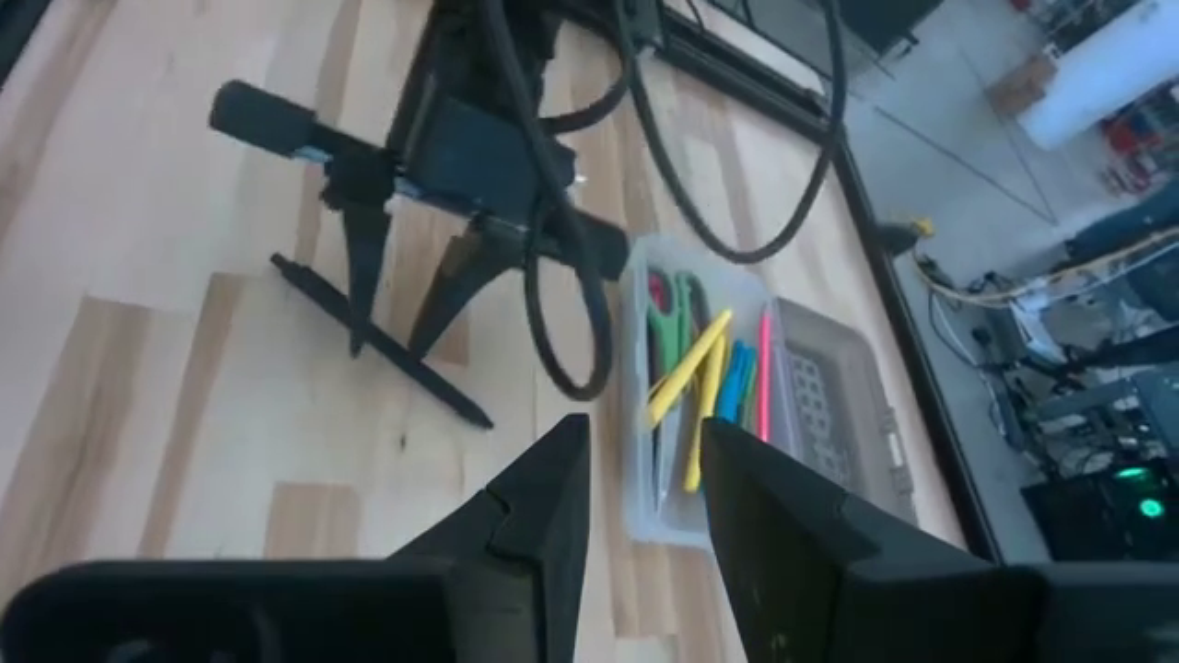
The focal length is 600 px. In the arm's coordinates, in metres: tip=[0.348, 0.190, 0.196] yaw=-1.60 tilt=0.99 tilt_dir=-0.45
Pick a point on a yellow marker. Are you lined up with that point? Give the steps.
Yellow marker: pixel (713, 367)
Going straight down, the gripper lands at: (359, 575)
Error right in the image ≈ 0.213 m
Error up in the image ≈ 0.153 m
Image right, in the arm's axes = (cos(yaw), sin(yaw)) = (cos(-1.60), sin(-1.60)) = (-0.029, -1.000)
Image up, in the arm's axes = (-sin(yaw), cos(yaw)) = (1.000, -0.029)
Move = error right * image right + error up * image up = 0.213 * (-0.029, -1.000) + 0.153 * (1.000, -0.029) = (0.147, -0.217) m
Goal = tip + move = (0.348, 0.190) + (0.147, -0.217) = (0.495, -0.027) m
Length of the move = sqrt(0.147^2 + (-0.217)^2) = 0.262 m
Lined up (within 0.02 m)? 0.262 >= 0.02, so no
